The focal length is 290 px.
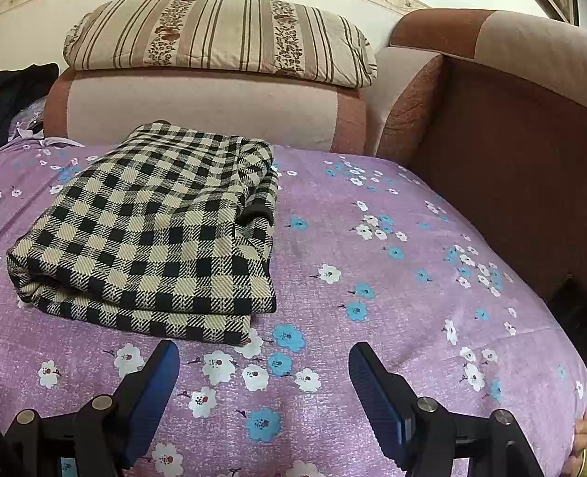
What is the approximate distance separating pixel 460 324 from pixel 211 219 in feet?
0.831

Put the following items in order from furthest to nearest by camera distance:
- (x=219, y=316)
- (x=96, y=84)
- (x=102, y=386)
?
(x=96, y=84) > (x=219, y=316) > (x=102, y=386)

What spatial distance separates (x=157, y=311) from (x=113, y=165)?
0.158 meters

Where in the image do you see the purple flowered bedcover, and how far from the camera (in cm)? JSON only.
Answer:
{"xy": [362, 297], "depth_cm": 25.9}

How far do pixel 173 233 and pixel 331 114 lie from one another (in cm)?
55.8

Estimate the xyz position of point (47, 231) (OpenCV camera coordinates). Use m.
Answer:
(-0.181, -0.011, 0.157)

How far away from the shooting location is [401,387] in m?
0.080

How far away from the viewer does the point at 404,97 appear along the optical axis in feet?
2.119

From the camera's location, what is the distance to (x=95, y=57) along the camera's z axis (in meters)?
0.425

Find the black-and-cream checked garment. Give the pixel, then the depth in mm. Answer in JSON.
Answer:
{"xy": [156, 236], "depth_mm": 208}

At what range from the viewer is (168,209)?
22.4 cm

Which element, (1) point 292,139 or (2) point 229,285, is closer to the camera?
(2) point 229,285

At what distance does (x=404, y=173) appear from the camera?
0.667m

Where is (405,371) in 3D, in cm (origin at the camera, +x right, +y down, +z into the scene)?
(8.4, 9.3, 18.2)

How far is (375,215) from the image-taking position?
1.339ft

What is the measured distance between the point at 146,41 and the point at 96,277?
1.858 feet

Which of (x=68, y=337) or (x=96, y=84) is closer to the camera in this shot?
(x=68, y=337)

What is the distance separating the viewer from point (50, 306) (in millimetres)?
160

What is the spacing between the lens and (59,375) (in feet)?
0.410
